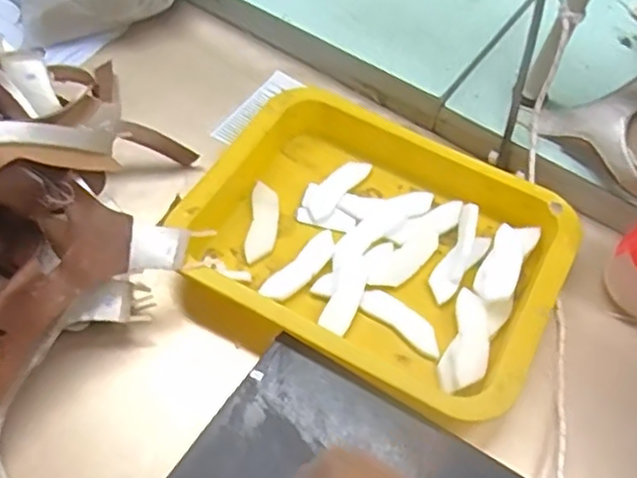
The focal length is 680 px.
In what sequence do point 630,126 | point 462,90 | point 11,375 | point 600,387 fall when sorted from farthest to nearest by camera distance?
point 462,90 > point 630,126 > point 600,387 > point 11,375

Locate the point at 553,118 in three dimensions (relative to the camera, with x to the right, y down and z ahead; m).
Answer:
(0.190, -0.097, 0.549)

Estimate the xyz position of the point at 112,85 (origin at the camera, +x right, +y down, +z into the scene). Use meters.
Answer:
(-0.174, -0.130, 0.575)

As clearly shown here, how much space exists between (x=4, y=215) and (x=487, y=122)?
37.5 centimetres

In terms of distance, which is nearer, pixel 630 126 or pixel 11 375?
pixel 11 375

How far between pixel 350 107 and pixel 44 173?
9.44 inches

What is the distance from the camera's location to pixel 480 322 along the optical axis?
1.508ft

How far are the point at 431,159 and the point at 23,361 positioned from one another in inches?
12.95

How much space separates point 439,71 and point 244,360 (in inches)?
11.64

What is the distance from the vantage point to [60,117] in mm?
445

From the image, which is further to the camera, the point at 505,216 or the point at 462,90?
the point at 462,90

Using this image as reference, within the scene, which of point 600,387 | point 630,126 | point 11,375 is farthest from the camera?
point 630,126

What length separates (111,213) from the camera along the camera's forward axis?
429 millimetres

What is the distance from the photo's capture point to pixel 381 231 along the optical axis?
0.507 m

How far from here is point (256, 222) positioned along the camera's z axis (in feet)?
1.658

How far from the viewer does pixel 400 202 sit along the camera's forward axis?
1.741 feet

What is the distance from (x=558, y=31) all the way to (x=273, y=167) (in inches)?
9.35

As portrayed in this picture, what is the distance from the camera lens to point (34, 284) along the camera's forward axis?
0.420 metres

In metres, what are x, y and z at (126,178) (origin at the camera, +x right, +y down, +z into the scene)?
(-0.151, -0.048, 0.531)

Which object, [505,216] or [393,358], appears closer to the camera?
[393,358]

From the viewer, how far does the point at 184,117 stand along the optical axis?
571 millimetres

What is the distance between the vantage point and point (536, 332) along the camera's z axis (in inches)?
17.32

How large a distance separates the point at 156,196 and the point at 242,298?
5.15 inches
